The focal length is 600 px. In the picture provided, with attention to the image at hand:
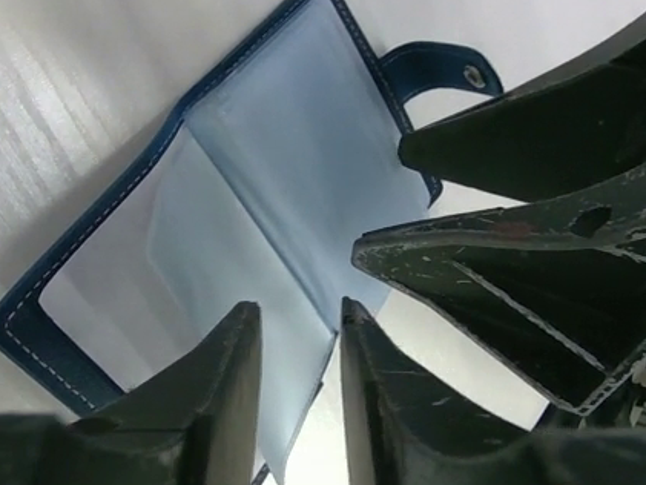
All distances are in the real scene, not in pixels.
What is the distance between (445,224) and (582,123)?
57 millimetres

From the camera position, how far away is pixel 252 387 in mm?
127

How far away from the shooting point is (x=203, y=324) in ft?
0.592

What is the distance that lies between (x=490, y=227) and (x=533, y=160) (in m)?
0.057

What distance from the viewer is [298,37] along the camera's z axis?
7.78 inches

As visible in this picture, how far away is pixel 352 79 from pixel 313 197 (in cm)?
4.6

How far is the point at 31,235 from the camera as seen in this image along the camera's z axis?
0.147 meters

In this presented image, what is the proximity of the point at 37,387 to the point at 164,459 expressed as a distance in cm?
11.8

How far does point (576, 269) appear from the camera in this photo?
0.502 ft

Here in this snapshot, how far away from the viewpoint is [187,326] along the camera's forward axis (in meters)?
0.178

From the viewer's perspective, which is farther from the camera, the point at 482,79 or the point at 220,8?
the point at 482,79

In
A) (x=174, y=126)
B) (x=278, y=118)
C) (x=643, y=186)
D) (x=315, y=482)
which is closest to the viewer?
(x=643, y=186)

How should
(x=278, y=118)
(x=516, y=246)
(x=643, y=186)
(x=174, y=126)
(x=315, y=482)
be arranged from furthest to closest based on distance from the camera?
(x=315, y=482)
(x=278, y=118)
(x=174, y=126)
(x=516, y=246)
(x=643, y=186)

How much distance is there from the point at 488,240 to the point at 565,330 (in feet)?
0.105

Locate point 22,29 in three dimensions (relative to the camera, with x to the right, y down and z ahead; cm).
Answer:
(-7.3, -5.1, 14.0)

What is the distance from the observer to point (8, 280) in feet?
0.473

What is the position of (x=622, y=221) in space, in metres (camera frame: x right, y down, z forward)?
(0.062, -0.004, 0.127)

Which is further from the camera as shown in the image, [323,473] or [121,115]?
[323,473]

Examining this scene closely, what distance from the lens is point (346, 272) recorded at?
0.728ft

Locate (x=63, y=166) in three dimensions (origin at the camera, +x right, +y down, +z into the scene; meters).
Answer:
(-0.067, -0.020, 0.151)

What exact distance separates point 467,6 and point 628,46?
0.109 meters

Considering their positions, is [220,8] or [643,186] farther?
[220,8]

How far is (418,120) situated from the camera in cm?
24.8
